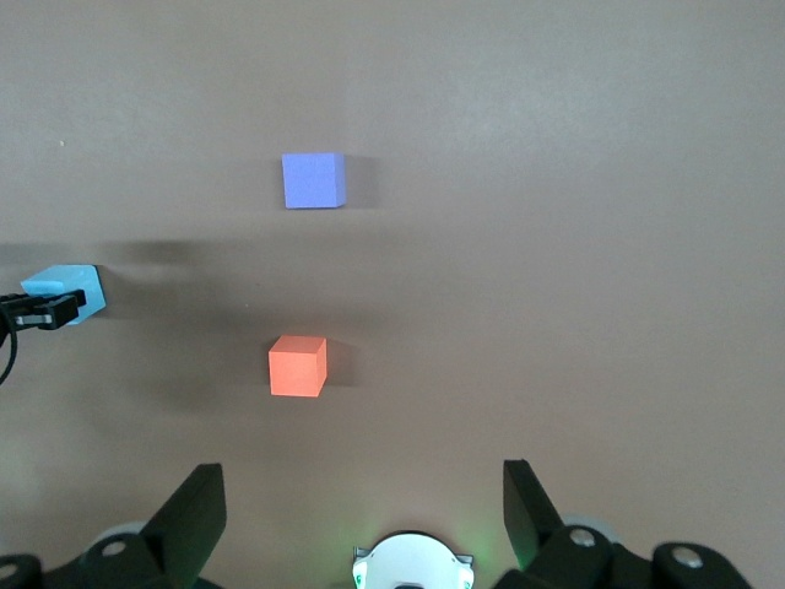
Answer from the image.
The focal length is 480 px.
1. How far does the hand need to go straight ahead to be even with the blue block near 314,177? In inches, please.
About 15.3 in
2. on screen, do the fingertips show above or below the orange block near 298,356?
Below
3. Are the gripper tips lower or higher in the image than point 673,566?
Higher
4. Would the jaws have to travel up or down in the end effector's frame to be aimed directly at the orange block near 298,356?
Down
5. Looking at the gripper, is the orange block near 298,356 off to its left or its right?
Left
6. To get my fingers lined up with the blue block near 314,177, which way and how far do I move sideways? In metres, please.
0.076 m to the left
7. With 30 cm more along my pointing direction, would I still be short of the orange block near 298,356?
Yes
